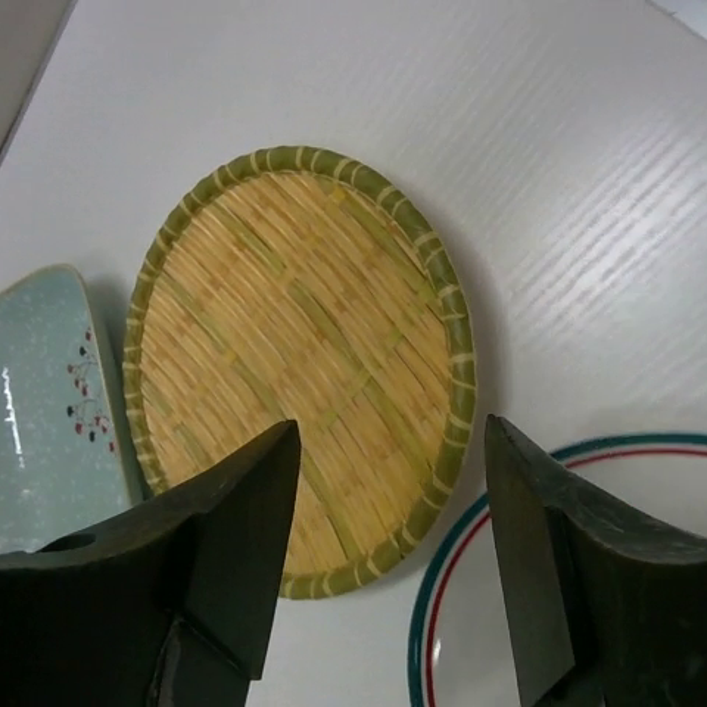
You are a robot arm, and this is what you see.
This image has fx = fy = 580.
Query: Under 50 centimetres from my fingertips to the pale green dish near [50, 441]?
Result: Yes
